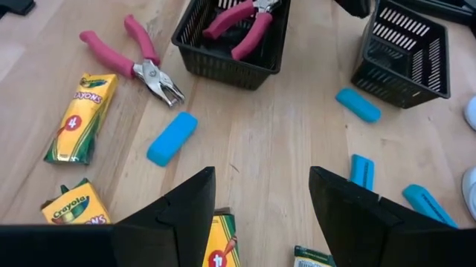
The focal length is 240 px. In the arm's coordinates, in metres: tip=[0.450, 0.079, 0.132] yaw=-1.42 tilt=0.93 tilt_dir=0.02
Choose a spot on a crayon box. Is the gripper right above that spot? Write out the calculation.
Crayon box: pixel (216, 255)
Where the gripper would land: (229, 224)
Offset right in the picture ≈ -0.010 m
Offset up in the picture ≈ -0.024 m
Picture right, in the arm's axes = (cos(yaw), sin(yaw)) = (cos(-1.42), sin(-1.42)) = (0.150, -0.989)
Picture up, in the arm's axes = (-sin(yaw), cos(yaw)) = (0.989, 0.150)
Move = offset right · picture right + offset up · picture up = -0.010 · (0.150, -0.989) + (-0.024) · (0.989, 0.150) = (-0.025, 0.006) m
New position = tip + move = (0.450, 0.079) + (-0.025, 0.006) = (0.425, 0.085) m
Length of the move = √((-0.025)² + 0.006²) = 0.026 m
Lined up (within 0.02 m)? 0.026 ≥ 0.02, so no
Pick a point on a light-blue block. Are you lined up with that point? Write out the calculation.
Light-blue block: pixel (171, 139)
Where the gripper would land: (229, 224)
Offset right in the picture ≈ -0.059 m
Offset up in the picture ≈ 0.078 m
Picture right, in the arm's axes = (cos(yaw), sin(yaw)) = (cos(-1.42), sin(-1.42)) = (0.150, -0.989)
Picture up, in the arm's axes = (-sin(yaw), cos(yaw)) = (0.989, 0.150)
Move = offset right · picture right + offset up · picture up = -0.059 · (0.150, -0.989) + 0.078 · (0.989, 0.150) = (0.068, 0.070) m
New position = tip + move = (0.450, 0.079) + (0.068, 0.070) = (0.518, 0.149) m
Length of the move = √(0.068² + 0.070²) = 0.098 m
Lined up (within 0.02 m)? 0.098 ≥ 0.02, so no
